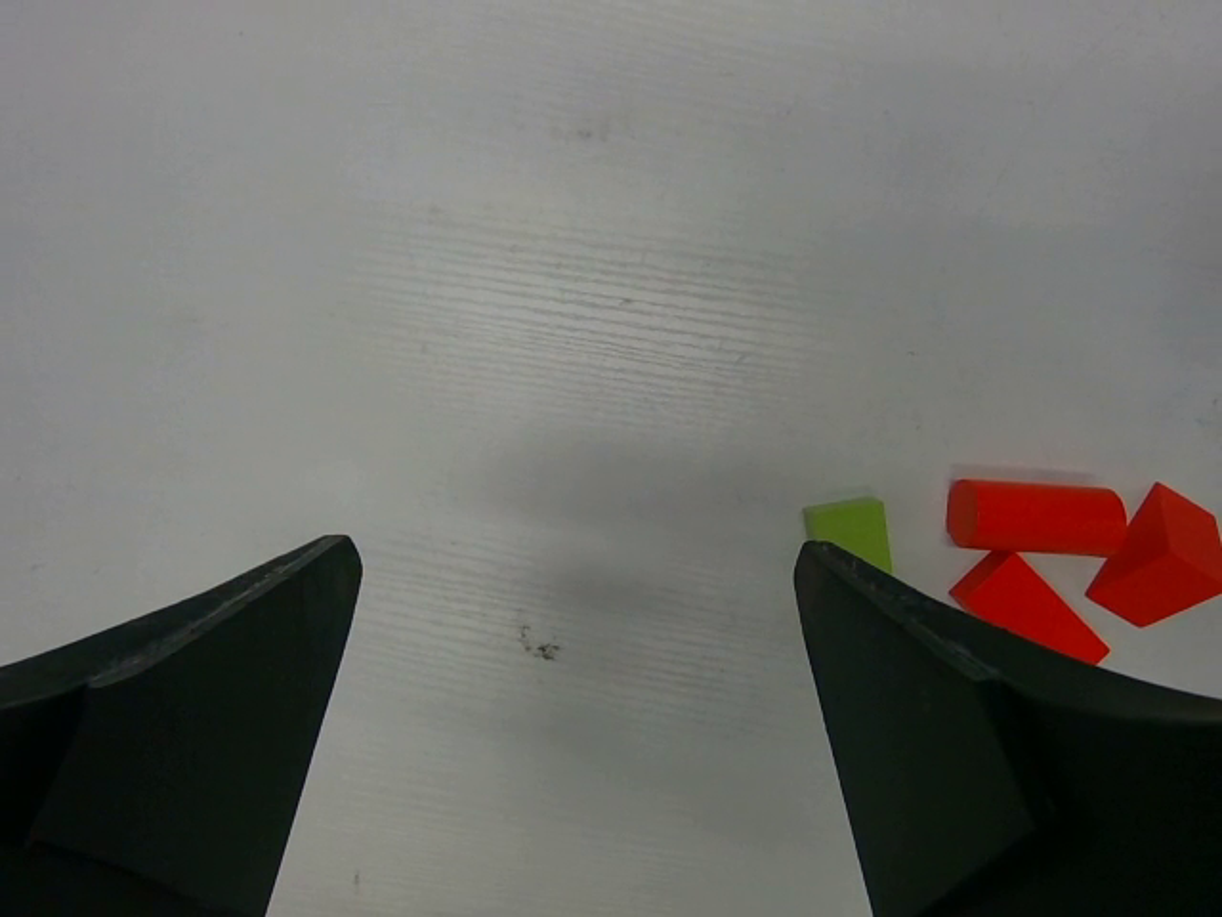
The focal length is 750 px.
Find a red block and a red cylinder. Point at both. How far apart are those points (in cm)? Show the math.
Red block: at (1165, 572), depth ≈ 24.7 cm
Red cylinder: at (990, 514), depth ≈ 24.5 cm
Difference in the image plane ≈ 6.4 cm
Depth difference = 24.7 − 24.5 = 0.2 cm
Total distance = √(difference in the image plane² + depth difference²) = √(6.4² + 0.2²) = 6.4 cm
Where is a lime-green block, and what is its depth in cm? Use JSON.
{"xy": [854, 524], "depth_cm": 25.7}
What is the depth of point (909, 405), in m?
0.264
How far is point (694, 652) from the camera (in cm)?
27.2
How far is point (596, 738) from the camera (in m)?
0.276
